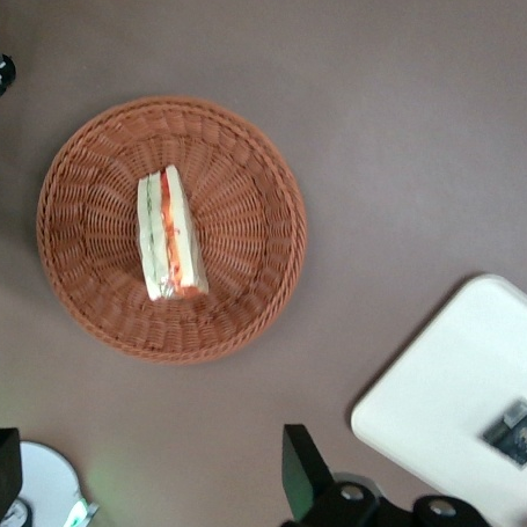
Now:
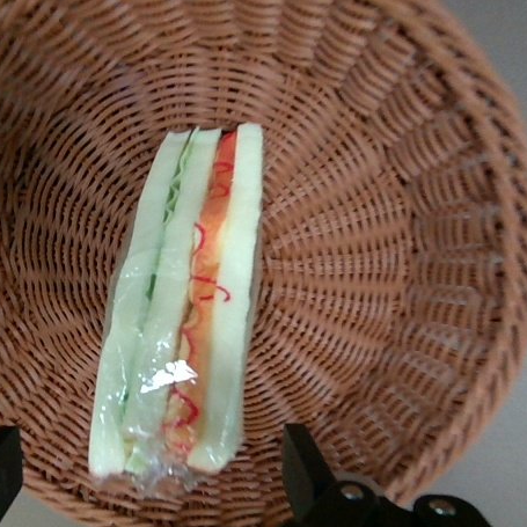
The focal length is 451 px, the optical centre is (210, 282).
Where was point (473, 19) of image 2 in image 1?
[246, 92]
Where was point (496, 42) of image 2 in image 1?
[259, 98]
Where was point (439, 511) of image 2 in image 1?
on the gripper
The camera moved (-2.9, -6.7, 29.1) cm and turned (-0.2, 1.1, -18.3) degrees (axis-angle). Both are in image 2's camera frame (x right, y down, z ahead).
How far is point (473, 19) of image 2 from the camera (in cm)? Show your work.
Match in image 1: (246, 92)
Lens distortion: small
Corrected for the turn = (246, 92) rotated by (0.2, -1.1, 18.3) degrees = (295, 110)
Disparity in x = 295 - 473 = -178 px
Pixels from centre = 295 - 210 = 85 px
Depth = (focal length * move right - pixels from centre * move ahead) / disparity = (451 * (-2.9) - 85 * 29.1) / (-178) = (-1307.9 - 2473.5) / (-178) = -3781.4 / (-178) = 21.2 cm
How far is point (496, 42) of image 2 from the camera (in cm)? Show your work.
Match in image 1: (259, 98)
Lens distortion: small
Corrected for the turn = (259, 98) rotated by (0.2, -1.1, 18.3) degrees = (306, 120)
Disparity in x = 306 - 496 = -190 px
Pixels from centre = 306 - 210 = 96 px
Depth = (focal length * move right - pixels from centre * move ahead) / disparity = (451 * (-2.9) - 96 * 29.1) / (-190) = (-1307.9 - 2793.6) / (-190) = -4101.5 / (-190) = 21.6 cm
